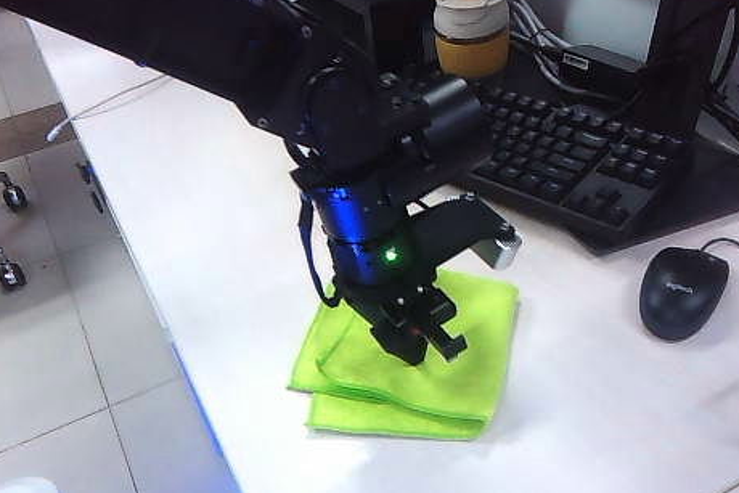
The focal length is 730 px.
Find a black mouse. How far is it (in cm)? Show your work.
Position in the image: (686, 278)
Edges: (644, 275), (713, 309)
Size in pixels = sqrt((713 - 644)^2 + (309 - 275)^2) = 77 px
Actual size: about 5.9 cm
Depth = focal length * actual size / size in pixels = 730 * 5.9 / 77 = 55.9 cm
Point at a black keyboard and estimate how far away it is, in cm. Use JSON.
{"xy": [572, 166], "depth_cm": 70.5}
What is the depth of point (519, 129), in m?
0.758
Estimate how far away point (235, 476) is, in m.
0.537
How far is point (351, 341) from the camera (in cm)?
60.5
